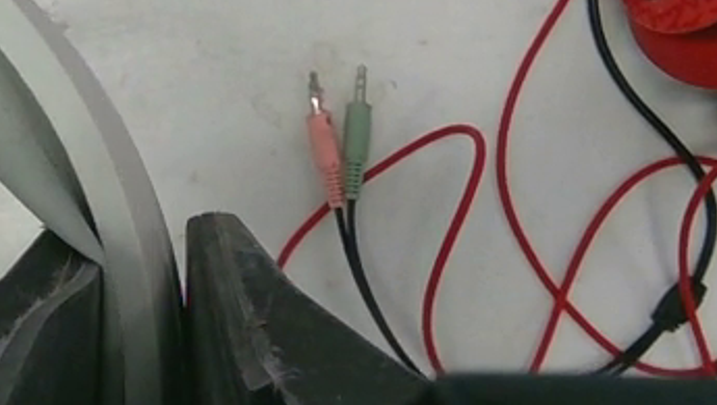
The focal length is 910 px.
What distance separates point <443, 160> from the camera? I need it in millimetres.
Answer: About 334 millimetres.
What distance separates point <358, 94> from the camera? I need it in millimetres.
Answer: About 321 millimetres.
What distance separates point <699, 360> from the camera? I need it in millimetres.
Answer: About 365 millimetres.
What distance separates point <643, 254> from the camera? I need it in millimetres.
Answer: About 357 millimetres.
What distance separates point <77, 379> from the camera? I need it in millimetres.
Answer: About 90 millimetres.
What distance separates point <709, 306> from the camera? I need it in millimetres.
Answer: About 365 millimetres.
